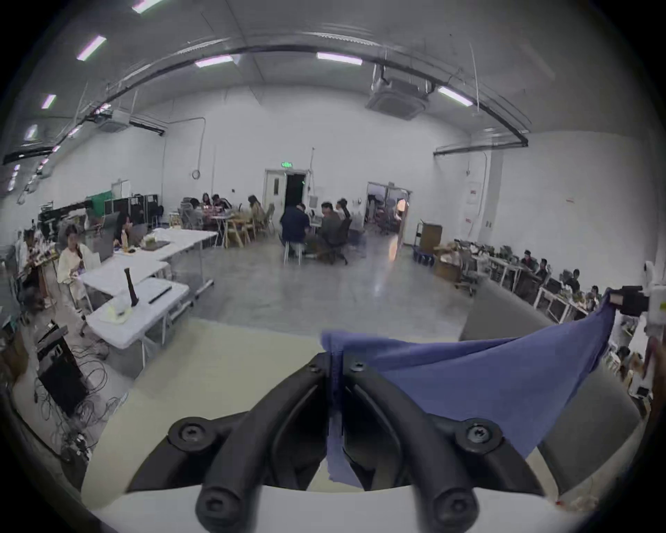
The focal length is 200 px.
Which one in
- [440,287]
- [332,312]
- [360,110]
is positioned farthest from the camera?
[360,110]

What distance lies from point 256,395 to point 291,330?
1.253 meters

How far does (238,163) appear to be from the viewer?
5.700 m

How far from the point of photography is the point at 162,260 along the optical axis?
133.8cm

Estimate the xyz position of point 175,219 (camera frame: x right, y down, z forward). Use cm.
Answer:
(-398.2, -121.2, 385.8)

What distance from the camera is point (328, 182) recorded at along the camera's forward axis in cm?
628.3

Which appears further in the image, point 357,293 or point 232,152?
point 232,152

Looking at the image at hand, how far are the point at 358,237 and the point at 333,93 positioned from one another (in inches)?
206.33

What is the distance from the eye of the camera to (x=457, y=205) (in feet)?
22.244

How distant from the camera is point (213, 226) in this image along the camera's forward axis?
165.75 inches

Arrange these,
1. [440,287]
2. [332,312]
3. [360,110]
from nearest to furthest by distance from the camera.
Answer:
1. [332,312]
2. [440,287]
3. [360,110]

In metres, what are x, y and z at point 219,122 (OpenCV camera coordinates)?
(-4.040, -5.141, 5.028)

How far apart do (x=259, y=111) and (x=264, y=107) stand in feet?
0.676

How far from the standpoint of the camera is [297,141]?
18.618 ft

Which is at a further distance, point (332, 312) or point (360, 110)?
point (360, 110)

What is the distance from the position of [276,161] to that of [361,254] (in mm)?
4210

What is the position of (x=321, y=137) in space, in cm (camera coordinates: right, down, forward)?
(-41.3, -433.3, 570.1)

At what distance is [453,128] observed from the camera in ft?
18.505

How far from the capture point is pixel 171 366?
71.4cm

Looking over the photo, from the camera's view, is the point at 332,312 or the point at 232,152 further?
the point at 232,152

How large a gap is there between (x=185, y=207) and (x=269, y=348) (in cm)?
408.5

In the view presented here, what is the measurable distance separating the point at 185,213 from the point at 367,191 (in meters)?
5.604

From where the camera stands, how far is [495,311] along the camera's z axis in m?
0.960
